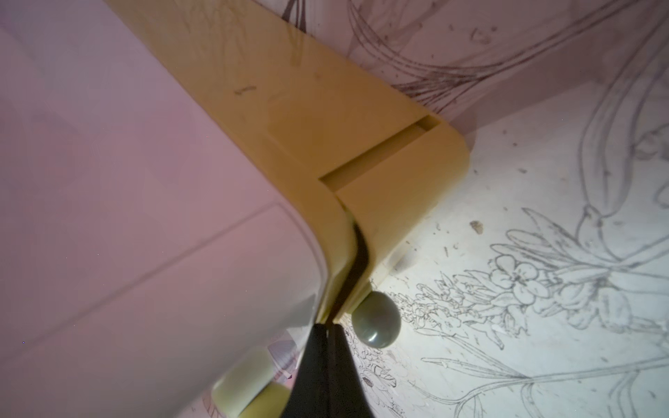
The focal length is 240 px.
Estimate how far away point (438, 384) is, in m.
0.190
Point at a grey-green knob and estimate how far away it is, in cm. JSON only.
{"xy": [375, 318], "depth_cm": 13.5}
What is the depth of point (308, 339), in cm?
8.5
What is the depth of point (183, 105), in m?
0.074
